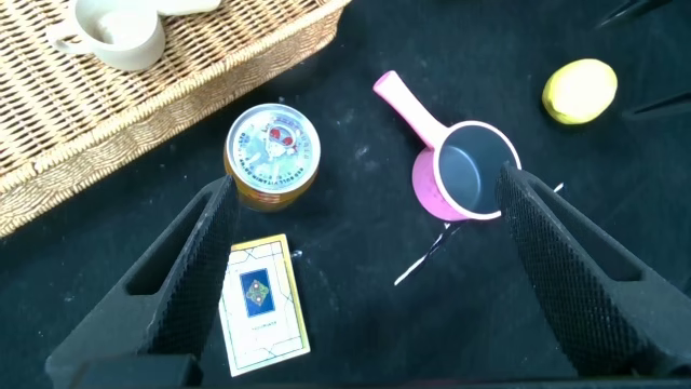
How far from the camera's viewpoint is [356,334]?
302mm

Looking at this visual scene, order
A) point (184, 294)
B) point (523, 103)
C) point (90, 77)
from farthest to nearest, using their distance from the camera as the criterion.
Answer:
point (523, 103), point (90, 77), point (184, 294)

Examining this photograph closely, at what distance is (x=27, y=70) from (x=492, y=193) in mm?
410

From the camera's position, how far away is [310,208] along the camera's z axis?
30.9cm

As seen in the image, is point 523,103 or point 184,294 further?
point 523,103

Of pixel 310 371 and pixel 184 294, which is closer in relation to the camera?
pixel 184 294

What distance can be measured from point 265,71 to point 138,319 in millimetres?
265

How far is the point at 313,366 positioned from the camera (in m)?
0.288

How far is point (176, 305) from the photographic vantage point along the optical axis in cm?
7.2

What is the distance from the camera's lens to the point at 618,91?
437 mm

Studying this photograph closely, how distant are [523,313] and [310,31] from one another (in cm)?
33.4

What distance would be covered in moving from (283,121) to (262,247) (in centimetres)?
10.8

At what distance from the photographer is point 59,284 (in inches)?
9.99

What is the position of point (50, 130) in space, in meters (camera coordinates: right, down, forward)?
(-0.220, -0.048, 0.264)

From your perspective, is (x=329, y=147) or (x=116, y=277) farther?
(x=329, y=147)

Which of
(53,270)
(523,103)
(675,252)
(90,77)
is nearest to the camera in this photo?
(53,270)

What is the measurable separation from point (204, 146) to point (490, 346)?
12.69 inches

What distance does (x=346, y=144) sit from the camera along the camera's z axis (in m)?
0.327

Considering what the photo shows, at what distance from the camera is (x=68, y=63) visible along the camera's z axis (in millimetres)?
274

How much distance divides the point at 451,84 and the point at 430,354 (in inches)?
10.61

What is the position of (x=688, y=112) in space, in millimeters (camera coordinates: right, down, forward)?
(470, -108, 465)

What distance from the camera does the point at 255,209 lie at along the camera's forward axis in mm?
297

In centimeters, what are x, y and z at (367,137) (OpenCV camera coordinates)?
(2.8, -5.3, 33.4)
